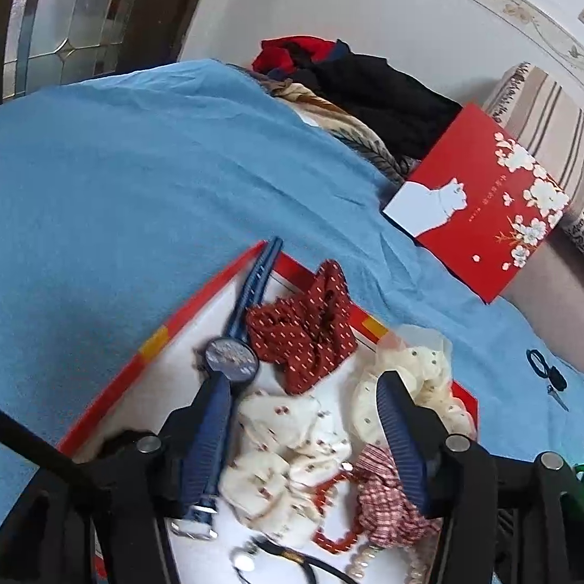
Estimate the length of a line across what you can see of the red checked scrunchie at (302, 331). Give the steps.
Physical size: about 6.2 cm
Opposite edges: (290, 297), (335, 368)
Size in pixels = sqrt((335 - 290)^2 + (368 - 297)^2) = 84 px
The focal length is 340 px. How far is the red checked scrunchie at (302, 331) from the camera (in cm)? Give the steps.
Distance from the camera = focal length * physical size / size in pixels = 340 * 6.2 / 84 = 25.1 cm
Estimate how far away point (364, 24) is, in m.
0.646
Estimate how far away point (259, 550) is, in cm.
15.1
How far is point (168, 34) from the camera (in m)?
0.717
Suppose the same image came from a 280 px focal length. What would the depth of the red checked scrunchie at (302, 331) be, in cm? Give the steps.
Distance from the camera = focal length * physical size / size in pixels = 280 * 6.2 / 84 = 20.7 cm
